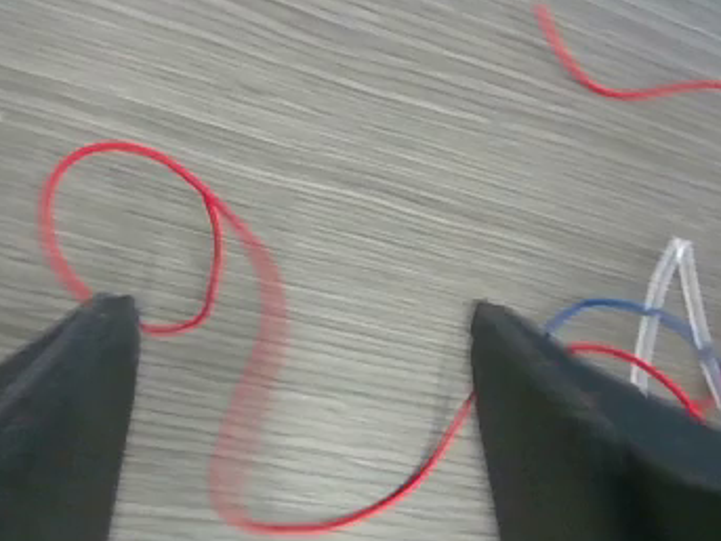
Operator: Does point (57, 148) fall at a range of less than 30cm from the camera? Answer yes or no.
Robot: yes
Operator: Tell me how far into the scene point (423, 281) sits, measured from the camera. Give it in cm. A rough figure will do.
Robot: around 27cm
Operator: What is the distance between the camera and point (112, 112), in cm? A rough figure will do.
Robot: around 23cm
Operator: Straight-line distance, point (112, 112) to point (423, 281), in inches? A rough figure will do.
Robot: around 4in
